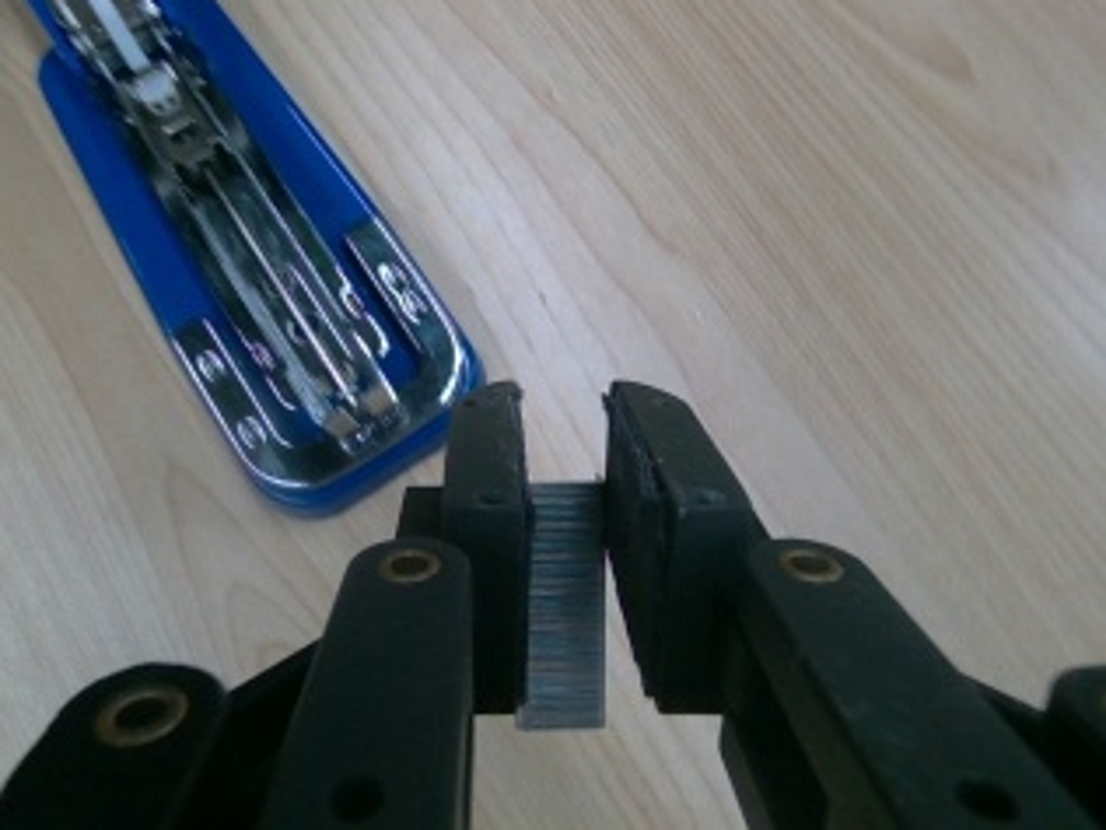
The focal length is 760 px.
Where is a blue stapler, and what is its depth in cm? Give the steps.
Pixel: (327, 355)
Edge pixels: (140, 278), (329, 152)
Size in the image = sqrt((329 - 140)**2 + (278 - 152)**2) = 227 px
Real size ~ 5.2 cm
Distance = focal length * real size / size in the image = 760 * 5.2 / 227 = 17.4 cm
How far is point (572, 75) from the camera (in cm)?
19.7
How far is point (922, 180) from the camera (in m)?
0.192
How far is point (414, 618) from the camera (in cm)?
6.5
